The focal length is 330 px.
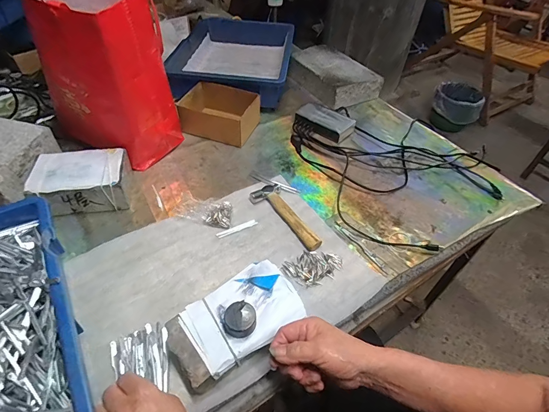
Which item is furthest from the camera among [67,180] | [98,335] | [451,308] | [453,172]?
[451,308]

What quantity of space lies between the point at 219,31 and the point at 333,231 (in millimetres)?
799

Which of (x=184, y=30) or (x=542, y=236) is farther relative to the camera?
(x=542, y=236)

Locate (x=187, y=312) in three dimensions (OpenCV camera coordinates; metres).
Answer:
(-0.111, 0.135, 0.418)

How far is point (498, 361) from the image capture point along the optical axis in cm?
91.1

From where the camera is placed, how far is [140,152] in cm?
62.7

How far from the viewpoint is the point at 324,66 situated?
33.57 inches

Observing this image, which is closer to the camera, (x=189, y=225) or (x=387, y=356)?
(x=387, y=356)

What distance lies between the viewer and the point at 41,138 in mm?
586

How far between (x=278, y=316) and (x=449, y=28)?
69.23 inches

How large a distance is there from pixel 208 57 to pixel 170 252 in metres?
0.659

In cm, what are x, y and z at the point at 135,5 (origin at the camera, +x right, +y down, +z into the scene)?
(-20.4, -29.3, 48.3)

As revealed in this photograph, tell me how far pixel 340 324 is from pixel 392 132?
1.625 feet

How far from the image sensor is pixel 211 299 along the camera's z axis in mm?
432

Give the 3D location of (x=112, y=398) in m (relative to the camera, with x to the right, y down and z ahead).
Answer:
(-0.161, 0.192, 0.328)

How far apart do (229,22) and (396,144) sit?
2.141 feet

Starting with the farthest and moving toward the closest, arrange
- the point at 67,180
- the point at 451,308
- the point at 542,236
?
the point at 542,236, the point at 451,308, the point at 67,180

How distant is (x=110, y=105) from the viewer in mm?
539

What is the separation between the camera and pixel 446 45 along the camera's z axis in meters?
1.702

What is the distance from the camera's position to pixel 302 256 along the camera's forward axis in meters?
0.526

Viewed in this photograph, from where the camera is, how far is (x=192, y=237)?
54.6 cm

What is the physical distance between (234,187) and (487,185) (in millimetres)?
480
